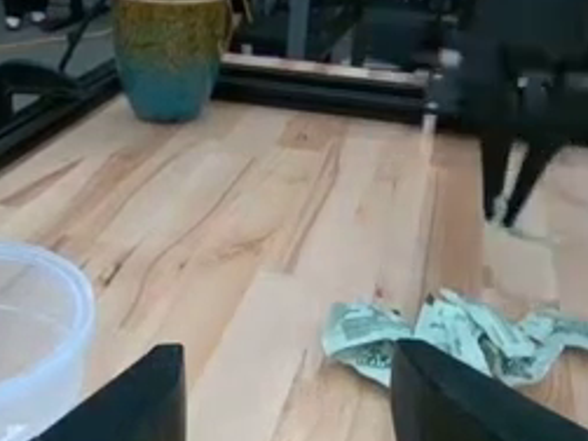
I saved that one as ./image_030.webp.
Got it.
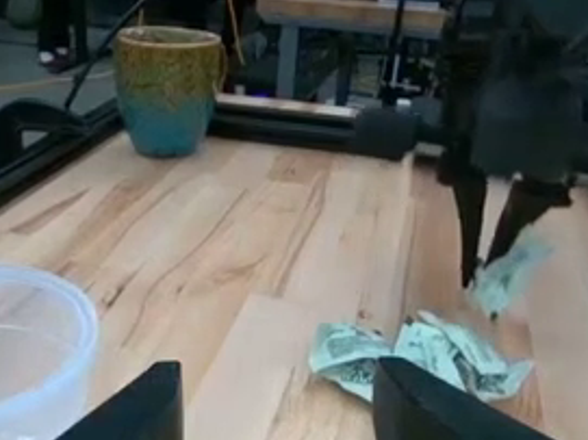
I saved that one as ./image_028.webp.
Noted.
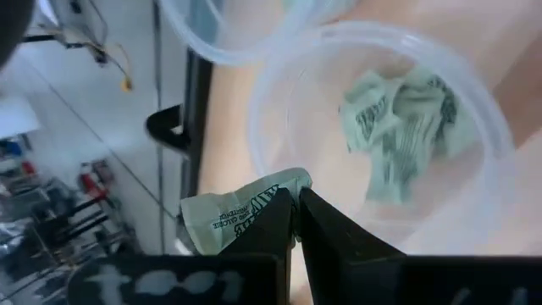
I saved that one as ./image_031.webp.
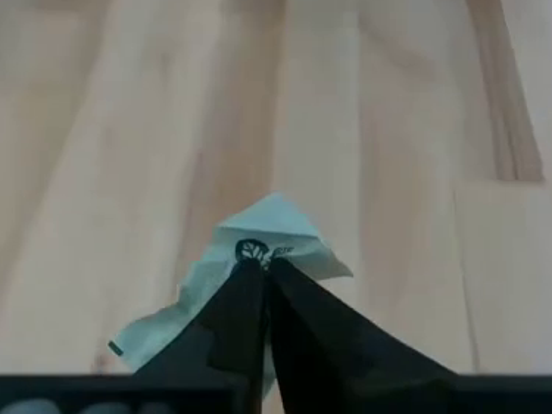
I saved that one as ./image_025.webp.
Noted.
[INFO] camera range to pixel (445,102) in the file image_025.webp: 0.26m
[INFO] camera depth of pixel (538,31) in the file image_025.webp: 0.29m
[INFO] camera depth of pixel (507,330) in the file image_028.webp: 0.45m
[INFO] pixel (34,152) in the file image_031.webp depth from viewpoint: 3.45m
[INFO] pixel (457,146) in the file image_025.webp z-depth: 0.25m
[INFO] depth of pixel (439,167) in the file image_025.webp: 0.24m
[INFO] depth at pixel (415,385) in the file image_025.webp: 0.04m
